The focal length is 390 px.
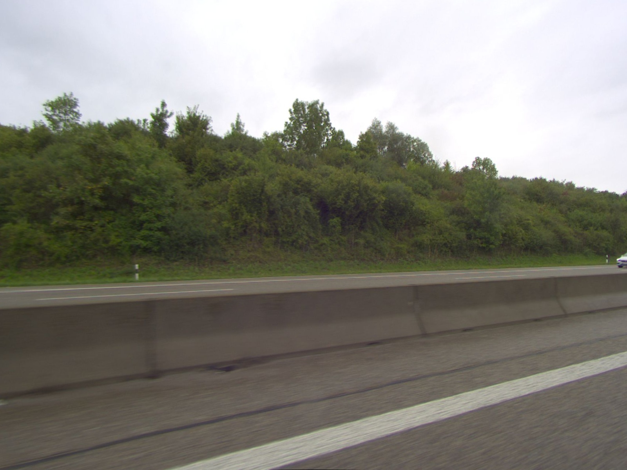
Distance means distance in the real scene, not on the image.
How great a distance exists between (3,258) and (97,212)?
5779 mm

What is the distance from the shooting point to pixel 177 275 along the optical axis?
2239cm

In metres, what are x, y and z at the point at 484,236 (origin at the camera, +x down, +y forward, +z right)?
(0.19, 40.64, 18.04)

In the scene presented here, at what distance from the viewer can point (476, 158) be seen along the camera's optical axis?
254 ft

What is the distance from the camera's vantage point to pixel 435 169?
56.0 m

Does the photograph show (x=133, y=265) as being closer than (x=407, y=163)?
Yes

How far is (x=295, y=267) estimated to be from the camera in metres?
28.7

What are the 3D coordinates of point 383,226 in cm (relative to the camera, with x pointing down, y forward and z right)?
(-75, 3788, 690)

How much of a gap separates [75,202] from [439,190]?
133ft

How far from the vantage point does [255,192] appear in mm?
30429

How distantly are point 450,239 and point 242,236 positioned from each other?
2121 centimetres

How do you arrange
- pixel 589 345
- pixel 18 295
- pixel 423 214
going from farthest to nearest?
1. pixel 423 214
2. pixel 18 295
3. pixel 589 345

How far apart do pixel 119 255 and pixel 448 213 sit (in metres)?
32.1

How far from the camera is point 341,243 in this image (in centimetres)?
3385

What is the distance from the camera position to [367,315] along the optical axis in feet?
19.0

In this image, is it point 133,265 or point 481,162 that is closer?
point 133,265

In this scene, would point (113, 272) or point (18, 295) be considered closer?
point (18, 295)

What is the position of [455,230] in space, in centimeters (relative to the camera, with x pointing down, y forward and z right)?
(-44, 3896, 1436)

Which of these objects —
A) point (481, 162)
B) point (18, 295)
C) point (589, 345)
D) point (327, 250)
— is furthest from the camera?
point (481, 162)

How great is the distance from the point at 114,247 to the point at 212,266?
21.1ft

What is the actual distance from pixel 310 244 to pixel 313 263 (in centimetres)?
215

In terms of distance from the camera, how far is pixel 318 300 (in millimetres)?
5415

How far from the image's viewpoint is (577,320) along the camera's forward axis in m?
7.55
